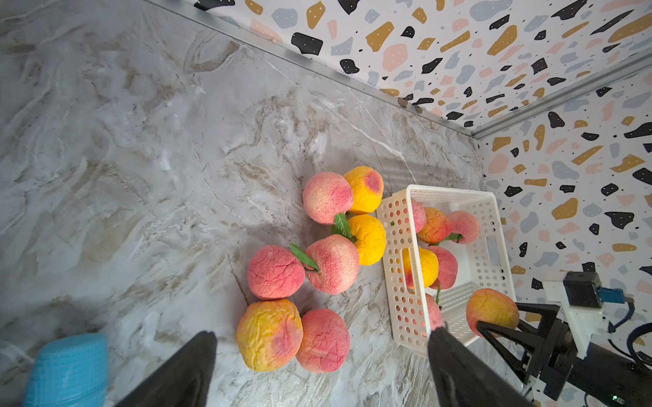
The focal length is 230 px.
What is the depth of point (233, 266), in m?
0.278
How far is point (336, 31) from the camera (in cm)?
38.6
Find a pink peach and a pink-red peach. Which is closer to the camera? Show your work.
Pink peach: pixel (327, 191), depth ≈ 29.7 cm
Pink-red peach: pixel (324, 348), depth ≈ 25.9 cm
Comparison: 25.9 < 29.7
Closer: pink-red peach
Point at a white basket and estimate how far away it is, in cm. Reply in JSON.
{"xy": [483, 265], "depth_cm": 57.6}
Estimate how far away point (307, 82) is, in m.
0.392
